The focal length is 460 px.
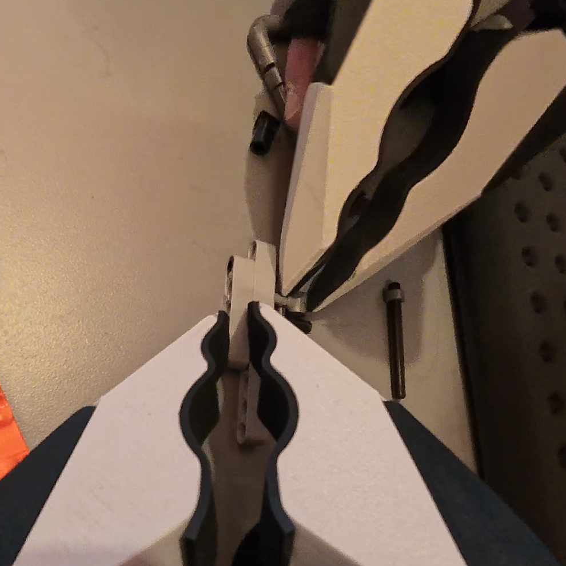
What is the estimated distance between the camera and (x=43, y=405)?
118 mm

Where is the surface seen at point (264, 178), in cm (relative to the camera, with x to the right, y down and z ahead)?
(-0.9, -3.8, 18.7)

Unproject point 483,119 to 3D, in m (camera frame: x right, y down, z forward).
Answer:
(0.055, -0.044, 0.148)

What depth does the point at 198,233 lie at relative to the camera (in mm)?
163

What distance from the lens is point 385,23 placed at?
0.435 feet

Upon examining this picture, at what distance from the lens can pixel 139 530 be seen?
6.2 cm

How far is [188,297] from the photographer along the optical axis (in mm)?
153

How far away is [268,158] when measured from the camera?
19.2 cm

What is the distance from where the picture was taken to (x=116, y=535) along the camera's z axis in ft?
0.199

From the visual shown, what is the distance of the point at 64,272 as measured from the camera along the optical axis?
135mm

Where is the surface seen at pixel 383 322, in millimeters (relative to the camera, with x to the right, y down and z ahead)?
(39, 18, 192)

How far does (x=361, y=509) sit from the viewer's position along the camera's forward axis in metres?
0.069
